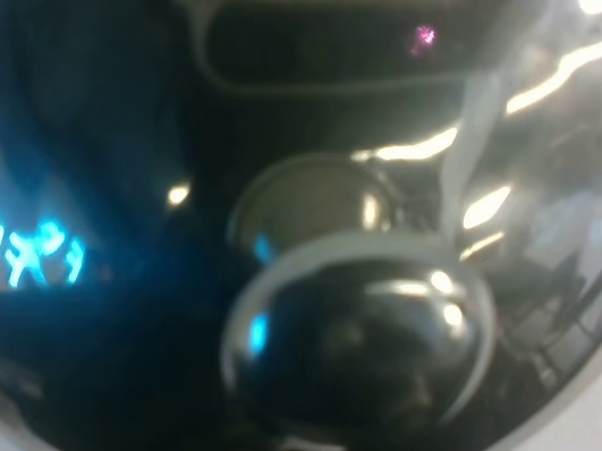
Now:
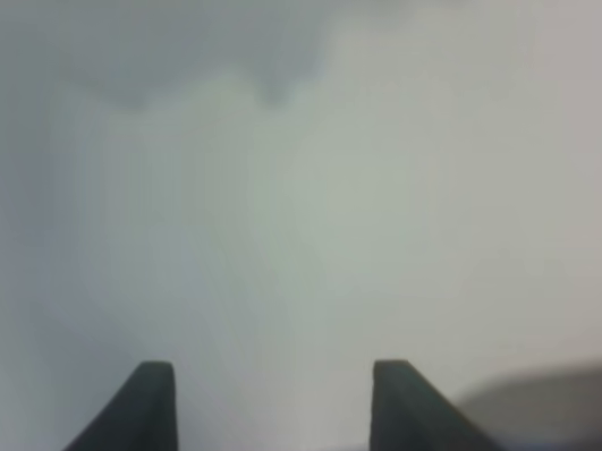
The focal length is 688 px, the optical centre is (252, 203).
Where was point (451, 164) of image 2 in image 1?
out of view
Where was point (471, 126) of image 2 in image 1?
out of view
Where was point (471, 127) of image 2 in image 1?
out of view
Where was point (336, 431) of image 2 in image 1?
out of view
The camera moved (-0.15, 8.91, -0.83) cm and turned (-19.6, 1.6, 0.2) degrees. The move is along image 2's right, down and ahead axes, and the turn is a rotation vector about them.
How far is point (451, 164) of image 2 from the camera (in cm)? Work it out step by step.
Same point in image 1: out of view, so can't triangulate
Estimated depth ≈ 24.2 cm
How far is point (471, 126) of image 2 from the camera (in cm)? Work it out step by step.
Same point in image 1: out of view, so can't triangulate
Estimated depth ≈ 23.7 cm
